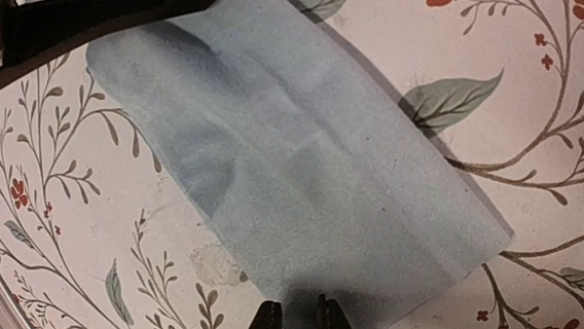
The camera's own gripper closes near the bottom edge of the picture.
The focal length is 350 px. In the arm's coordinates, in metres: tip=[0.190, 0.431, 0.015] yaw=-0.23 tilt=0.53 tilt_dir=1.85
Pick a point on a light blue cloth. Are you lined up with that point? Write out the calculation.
Light blue cloth: at (316, 182)
Where the gripper would land: (298, 314)
Offset right in the image: about 0.005 m
Offset up in the image: about 0.039 m
Image right, in the arm's axes = (cos(yaw), sin(yaw)) = (cos(-0.23), sin(-0.23)) = (0.974, -0.228)
Image up, in the arm's axes = (-sin(yaw), cos(yaw)) = (0.228, 0.974)
Move = offset right * image right + offset up * image up = 0.005 * (0.974, -0.228) + 0.039 * (0.228, 0.974) = (0.014, 0.037) m
New position = tip + move = (0.190, 0.431) + (0.014, 0.037) = (0.204, 0.468) m
Length of the move = sqrt(0.014^2 + 0.037^2) = 0.040 m
Lined up (within 0.02 m)? 0.040 >= 0.02, so no
